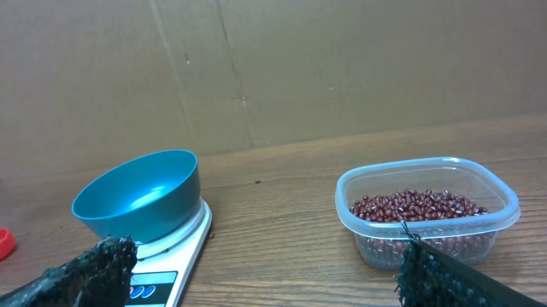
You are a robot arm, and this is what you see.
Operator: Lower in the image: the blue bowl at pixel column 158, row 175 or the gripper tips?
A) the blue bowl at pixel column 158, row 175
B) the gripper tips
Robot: B)
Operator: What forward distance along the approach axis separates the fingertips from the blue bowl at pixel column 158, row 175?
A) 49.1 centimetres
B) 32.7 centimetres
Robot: B)
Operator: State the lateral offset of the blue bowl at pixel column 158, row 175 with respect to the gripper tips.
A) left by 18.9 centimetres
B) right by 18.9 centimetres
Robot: A)
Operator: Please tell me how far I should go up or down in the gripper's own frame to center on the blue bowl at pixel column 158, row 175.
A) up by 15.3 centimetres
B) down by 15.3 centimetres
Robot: B)
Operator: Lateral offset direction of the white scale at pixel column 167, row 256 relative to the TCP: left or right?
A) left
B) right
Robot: A)
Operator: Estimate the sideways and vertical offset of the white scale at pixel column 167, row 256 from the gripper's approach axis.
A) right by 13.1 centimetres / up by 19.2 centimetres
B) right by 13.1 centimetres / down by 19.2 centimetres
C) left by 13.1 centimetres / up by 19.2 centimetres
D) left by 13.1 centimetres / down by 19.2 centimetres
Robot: D)
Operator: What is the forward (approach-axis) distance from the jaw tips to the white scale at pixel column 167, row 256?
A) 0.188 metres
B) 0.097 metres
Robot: A)
